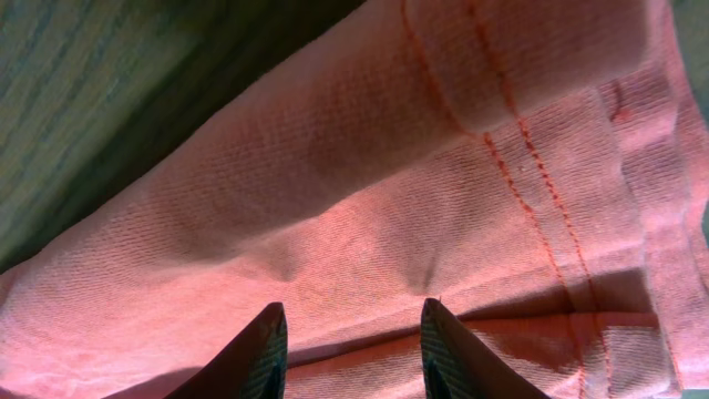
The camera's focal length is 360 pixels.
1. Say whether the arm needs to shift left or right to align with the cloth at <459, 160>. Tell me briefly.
To grasp the cloth at <459, 160>, the jaws have to slide right.
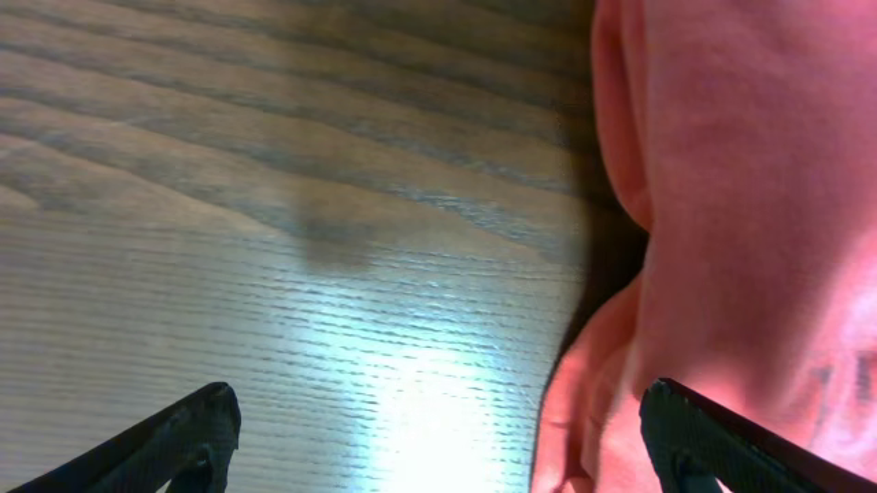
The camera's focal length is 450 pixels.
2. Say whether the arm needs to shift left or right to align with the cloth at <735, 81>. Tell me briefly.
To grasp the cloth at <735, 81>, the jaws have to slide right.
